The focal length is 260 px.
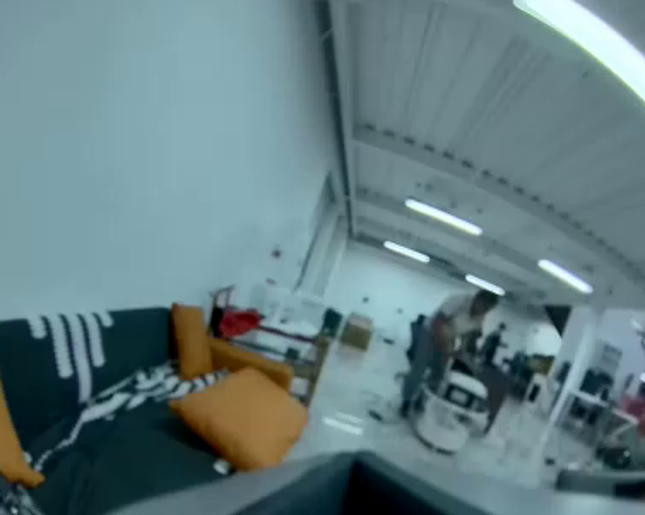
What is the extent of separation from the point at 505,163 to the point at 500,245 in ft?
7.640

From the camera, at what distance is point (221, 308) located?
133.6cm

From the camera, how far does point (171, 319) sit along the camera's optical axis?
111.2 centimetres

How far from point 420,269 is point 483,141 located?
3.243 m

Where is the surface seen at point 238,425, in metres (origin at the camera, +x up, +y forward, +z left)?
(-0.493, 0.666, 0.272)

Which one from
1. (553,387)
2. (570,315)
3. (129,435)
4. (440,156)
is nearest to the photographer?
(129,435)

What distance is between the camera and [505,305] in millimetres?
4616

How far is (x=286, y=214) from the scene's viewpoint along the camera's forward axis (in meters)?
2.360

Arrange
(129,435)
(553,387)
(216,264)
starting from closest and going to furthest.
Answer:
(129,435) → (216,264) → (553,387)

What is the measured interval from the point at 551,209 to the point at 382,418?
3082 mm

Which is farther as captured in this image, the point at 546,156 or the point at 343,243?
the point at 343,243

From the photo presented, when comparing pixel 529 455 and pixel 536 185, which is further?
pixel 536 185

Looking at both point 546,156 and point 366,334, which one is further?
point 366,334

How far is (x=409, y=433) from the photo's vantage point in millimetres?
1746

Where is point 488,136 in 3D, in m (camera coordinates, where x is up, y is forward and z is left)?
(1.238, 2.180, -1.502)

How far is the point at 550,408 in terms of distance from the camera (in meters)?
3.207

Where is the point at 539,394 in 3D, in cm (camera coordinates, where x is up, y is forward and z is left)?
(-243.9, 351.9, -425.8)

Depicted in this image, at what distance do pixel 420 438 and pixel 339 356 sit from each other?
2057mm

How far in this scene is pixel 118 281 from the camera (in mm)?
862

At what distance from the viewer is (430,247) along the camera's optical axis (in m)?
5.166

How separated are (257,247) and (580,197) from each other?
3221mm

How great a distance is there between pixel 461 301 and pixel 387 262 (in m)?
3.092

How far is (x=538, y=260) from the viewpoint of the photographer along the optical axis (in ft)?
12.852
